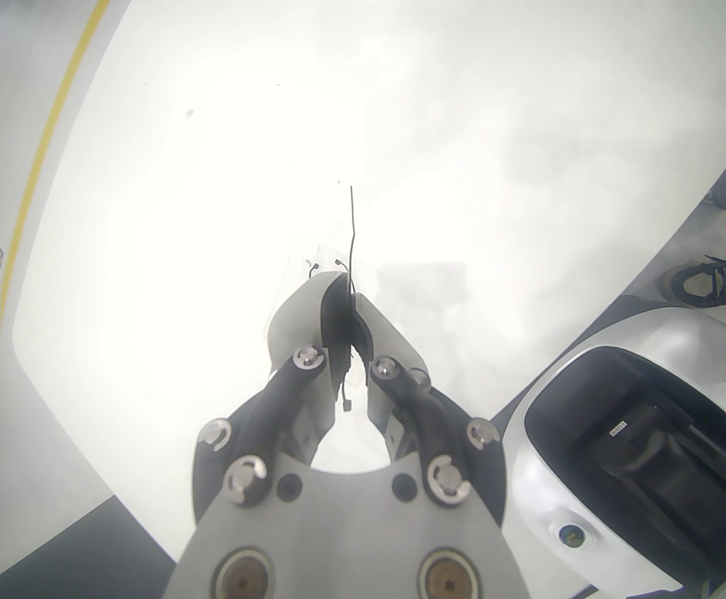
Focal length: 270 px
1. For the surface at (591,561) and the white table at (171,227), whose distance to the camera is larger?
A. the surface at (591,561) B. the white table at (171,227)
A. the surface at (591,561)
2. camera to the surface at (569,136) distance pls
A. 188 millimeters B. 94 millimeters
A. 188 millimeters
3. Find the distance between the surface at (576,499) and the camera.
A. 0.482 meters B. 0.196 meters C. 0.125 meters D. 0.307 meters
A. 0.482 meters
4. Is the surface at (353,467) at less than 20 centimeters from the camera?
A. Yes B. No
B. No
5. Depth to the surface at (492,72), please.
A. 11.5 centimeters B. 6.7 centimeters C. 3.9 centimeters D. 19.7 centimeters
D. 19.7 centimeters
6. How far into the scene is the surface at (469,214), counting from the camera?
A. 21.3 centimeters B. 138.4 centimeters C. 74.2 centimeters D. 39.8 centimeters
A. 21.3 centimeters
